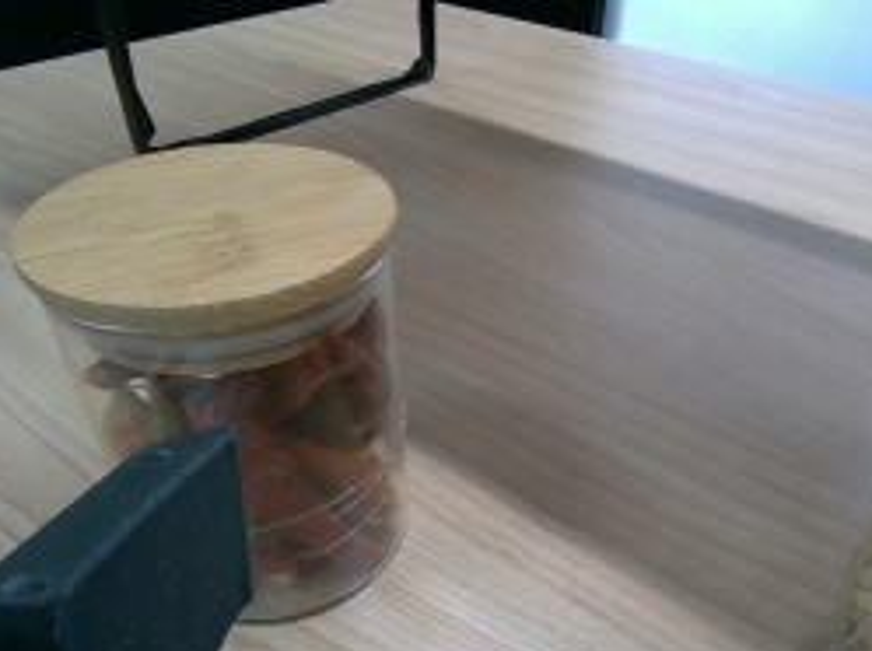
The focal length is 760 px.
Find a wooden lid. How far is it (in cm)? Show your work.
Position in the image: (211, 239)
Endpoints: (16, 257), (389, 226)
Size in pixels = √((389 - 16)² + (257 - 226)²) = 374 px
Actual size ≈ 6.2 cm
Distance = focal length · actual size / size in pixels = 760 · 6.2 / 374 = 12.6 cm
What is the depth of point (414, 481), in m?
0.207
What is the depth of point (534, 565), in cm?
18.7
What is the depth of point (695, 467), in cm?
21.6
